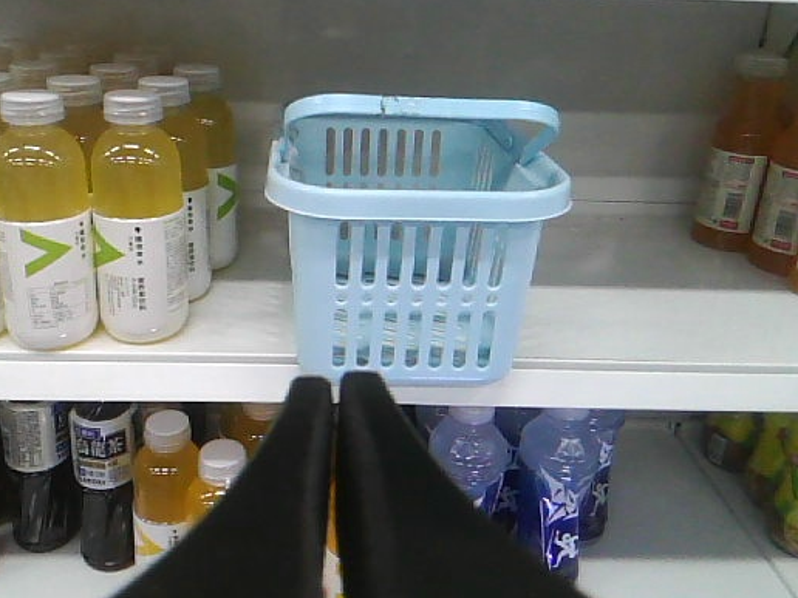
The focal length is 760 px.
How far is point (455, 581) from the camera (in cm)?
6.6
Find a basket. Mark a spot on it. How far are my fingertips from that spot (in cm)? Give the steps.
Where the fingertips would meet: pixel (335, 427), depth ~ 12.0 cm
Basket: pixel (399, 299), depth ~ 49.9 cm
Ahead = object depth - fingertip depth = 49.9 - 12.0 = 37.9 cm
Right of the fingertips ~ 4.3 cm
Down from the fingertips ~ 1.1 cm
Straight-line distance = sqrt(ahead**2 + right**2 + down**2) = sqrt(37.9**2 + 4.3**2 + 1.1**2) = 38.2 cm
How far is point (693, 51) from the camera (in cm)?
83.7
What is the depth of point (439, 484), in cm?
8.4
